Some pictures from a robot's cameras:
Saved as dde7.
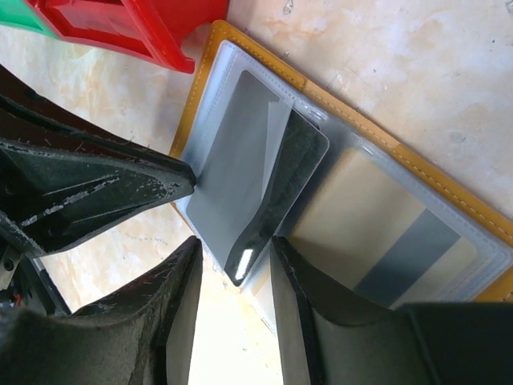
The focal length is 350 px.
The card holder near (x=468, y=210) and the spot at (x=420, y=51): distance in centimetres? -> about 5.4 centimetres
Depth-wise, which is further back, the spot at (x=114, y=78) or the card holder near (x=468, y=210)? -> the spot at (x=114, y=78)
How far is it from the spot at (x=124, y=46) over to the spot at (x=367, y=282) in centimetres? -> about 15.2 centimetres
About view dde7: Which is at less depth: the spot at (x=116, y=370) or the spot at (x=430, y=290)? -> the spot at (x=116, y=370)
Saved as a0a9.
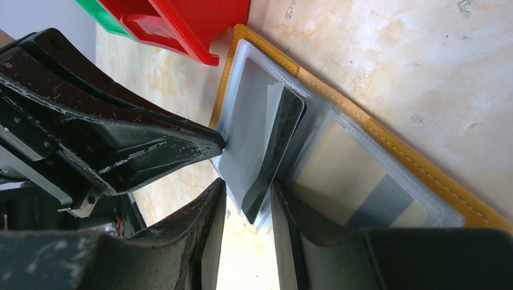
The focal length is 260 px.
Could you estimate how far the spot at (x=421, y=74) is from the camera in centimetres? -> about 9.5 centimetres
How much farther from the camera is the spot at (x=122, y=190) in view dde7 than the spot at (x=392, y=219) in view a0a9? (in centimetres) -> 6.5 centimetres
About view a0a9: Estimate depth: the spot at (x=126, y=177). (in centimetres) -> about 18.0 centimetres
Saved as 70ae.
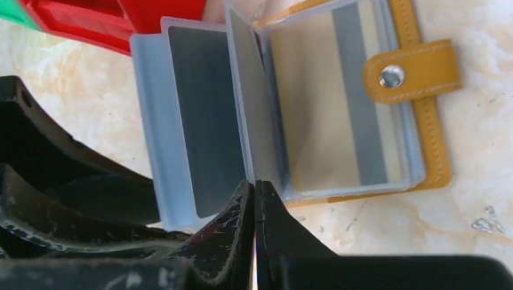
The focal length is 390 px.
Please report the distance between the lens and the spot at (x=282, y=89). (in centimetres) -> about 20.0 centimetres
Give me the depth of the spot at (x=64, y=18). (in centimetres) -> about 24.3 centimetres
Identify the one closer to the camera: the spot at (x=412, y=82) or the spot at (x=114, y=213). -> the spot at (x=412, y=82)
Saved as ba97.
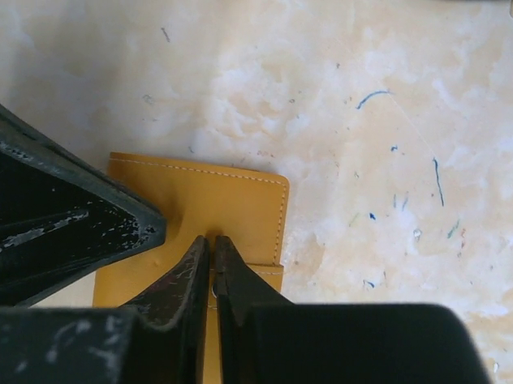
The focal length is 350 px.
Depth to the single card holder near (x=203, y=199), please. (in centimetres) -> about 15.1 centimetres
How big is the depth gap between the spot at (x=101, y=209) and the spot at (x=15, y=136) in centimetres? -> about 2.9 centimetres
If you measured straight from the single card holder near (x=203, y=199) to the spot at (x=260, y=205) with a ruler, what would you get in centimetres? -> about 2.5 centimetres
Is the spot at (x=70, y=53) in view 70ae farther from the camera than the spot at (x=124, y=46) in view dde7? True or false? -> true
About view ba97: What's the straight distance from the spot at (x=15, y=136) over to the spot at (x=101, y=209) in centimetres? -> about 3.7 centimetres
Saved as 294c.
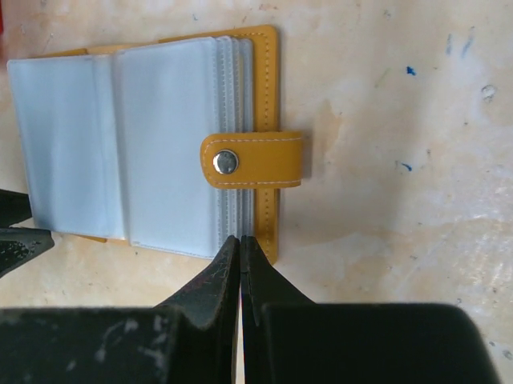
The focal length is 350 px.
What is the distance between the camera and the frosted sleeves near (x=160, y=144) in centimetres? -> about 15.7 centimetres
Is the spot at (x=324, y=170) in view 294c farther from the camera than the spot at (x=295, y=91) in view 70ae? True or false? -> false
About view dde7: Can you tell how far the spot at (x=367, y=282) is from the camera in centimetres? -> about 12.9 centimetres
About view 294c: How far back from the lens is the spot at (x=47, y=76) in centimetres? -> about 17.5 centimetres
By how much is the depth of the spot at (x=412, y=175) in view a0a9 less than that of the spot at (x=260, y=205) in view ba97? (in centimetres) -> 6.2 centimetres
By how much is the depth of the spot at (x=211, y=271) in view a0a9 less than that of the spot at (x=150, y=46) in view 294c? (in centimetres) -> 5.8 centimetres
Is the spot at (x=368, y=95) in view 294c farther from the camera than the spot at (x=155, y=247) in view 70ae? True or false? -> false
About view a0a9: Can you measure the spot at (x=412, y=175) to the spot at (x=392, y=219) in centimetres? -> about 1.9 centimetres
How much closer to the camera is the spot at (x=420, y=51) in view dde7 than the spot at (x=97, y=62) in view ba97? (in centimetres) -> 3.8 centimetres
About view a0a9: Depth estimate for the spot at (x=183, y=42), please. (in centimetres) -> about 14.2 centimetres
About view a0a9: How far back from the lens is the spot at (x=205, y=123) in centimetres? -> about 21.6 centimetres
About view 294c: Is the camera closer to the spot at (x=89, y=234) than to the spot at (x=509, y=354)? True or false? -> false
